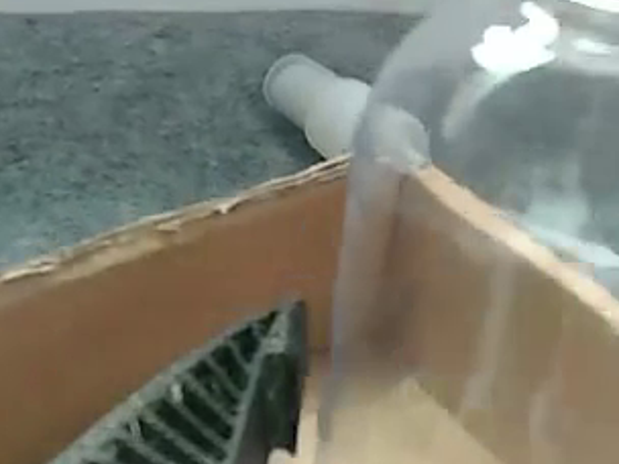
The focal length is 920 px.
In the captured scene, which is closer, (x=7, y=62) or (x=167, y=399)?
(x=167, y=399)

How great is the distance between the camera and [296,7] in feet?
1.03

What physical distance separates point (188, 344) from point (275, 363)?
0.154ft

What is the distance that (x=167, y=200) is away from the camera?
0.22 metres

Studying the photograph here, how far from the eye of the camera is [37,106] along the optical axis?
0.25 meters

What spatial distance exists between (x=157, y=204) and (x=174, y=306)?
0.232 feet

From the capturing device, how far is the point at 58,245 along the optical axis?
8.08 inches

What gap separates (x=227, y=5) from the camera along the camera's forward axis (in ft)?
1.01

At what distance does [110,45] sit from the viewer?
0.915 ft

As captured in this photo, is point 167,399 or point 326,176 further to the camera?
point 326,176

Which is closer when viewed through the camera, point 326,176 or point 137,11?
point 326,176

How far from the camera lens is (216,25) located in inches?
11.69

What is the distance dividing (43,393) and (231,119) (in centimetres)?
12.2

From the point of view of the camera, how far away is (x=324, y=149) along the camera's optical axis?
0.23m

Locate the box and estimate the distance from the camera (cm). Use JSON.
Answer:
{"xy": [23, 353], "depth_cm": 13.9}

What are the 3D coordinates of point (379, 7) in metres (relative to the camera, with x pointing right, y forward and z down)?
(0.025, 0.323, -0.081)

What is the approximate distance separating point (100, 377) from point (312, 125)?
10.4 centimetres

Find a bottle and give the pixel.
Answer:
(591,151)

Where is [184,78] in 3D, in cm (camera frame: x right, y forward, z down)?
(-3.6, 26.7, -4.5)
